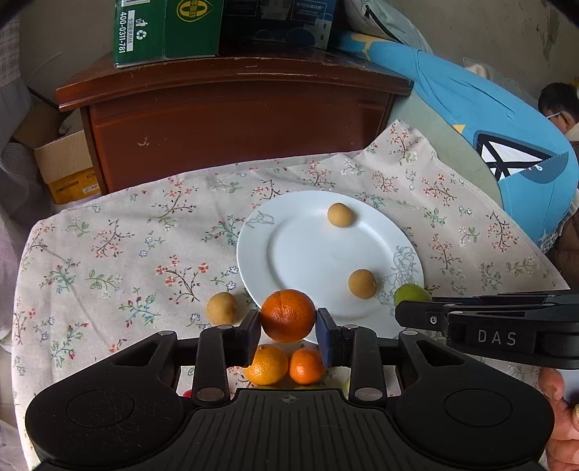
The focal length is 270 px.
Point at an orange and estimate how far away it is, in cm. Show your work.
Pixel: (288, 313)
Opposite edges: (287, 289), (287, 342)
Span in pixels = 342 - 289 = 53 px
True span ≈ 2.9 cm
Distance from the camera = focal length · true span / span in pixels = 270 · 2.9 / 53 = 14.8 cm
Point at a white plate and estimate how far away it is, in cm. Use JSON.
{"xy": [288, 242], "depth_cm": 29.1}
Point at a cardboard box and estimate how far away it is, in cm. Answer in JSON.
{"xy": [294, 21], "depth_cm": 38.6}
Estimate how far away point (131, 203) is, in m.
0.294
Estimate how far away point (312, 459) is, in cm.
4.1
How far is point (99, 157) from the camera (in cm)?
25.9
